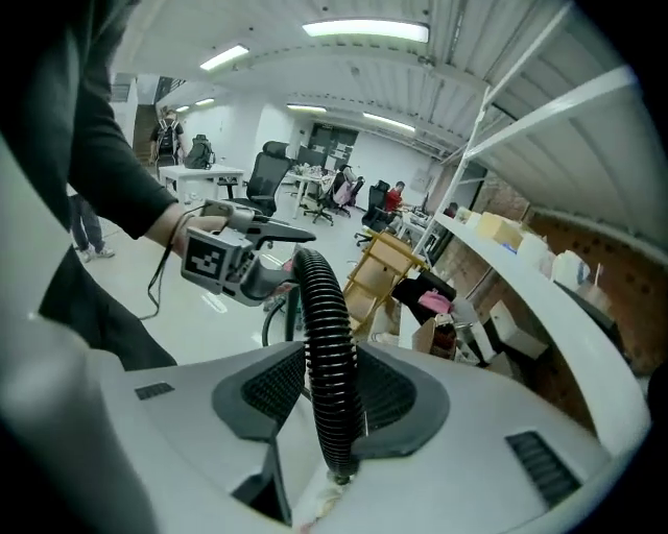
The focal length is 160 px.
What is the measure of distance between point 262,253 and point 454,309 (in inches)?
69.55

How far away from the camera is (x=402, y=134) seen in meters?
3.380

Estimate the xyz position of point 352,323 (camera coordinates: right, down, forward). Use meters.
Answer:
(0.159, 0.448, 1.154)

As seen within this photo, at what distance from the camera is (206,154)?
3.781ft

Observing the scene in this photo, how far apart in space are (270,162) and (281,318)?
159.2cm

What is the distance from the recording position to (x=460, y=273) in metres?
1.335

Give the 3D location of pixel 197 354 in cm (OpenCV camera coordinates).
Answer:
(-81.3, 54.4, 71.6)

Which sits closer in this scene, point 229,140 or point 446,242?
point 446,242

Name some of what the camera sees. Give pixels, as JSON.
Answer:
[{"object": "vacuum hose", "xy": [326, 312]}]

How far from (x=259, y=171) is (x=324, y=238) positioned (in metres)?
1.354

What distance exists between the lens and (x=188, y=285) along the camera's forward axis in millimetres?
1051

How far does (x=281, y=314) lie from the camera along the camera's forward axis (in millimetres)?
1146

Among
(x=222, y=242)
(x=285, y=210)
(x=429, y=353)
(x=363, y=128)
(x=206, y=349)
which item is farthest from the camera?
(x=363, y=128)

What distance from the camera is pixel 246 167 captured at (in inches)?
148.70

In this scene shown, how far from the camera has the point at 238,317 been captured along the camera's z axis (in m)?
1.022

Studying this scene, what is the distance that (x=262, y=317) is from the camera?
3.571 ft

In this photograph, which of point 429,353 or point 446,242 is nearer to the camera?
point 429,353

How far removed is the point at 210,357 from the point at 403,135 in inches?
224.83
